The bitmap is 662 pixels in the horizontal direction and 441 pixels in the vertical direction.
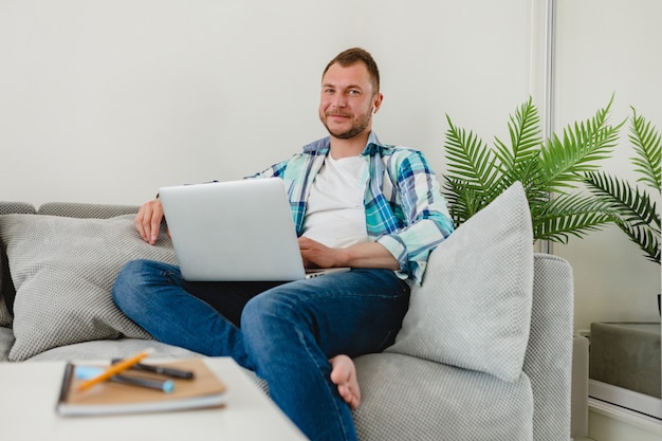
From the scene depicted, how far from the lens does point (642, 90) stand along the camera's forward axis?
98.7 inches

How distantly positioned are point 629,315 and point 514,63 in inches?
44.2

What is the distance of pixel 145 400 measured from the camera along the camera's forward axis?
71 centimetres

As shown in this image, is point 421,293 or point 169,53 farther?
point 169,53

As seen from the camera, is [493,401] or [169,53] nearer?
[493,401]

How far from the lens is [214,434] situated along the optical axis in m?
0.67

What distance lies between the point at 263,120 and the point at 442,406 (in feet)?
5.08

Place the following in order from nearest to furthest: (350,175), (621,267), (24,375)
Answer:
(24,375) < (350,175) < (621,267)

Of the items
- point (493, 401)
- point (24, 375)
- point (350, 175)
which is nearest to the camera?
point (24, 375)

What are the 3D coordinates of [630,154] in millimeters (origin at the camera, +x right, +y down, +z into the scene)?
(1065, -233, 2592)

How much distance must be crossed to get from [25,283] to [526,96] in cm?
209

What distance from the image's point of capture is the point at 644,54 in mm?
2496

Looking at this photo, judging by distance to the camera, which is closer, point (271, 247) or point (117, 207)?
point (271, 247)

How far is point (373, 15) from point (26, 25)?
4.23 ft

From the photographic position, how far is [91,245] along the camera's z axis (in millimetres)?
1882

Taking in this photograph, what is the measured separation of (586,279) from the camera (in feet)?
9.16

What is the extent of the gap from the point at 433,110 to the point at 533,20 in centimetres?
56

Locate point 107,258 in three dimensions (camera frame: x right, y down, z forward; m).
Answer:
(-0.57, 0.10, 1.87)

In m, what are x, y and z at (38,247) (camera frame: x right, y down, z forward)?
(-0.75, 0.07, 1.86)

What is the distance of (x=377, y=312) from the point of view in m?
1.66

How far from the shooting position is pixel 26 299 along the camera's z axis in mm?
1745

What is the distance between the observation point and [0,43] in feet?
7.59

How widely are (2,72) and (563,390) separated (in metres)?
1.91
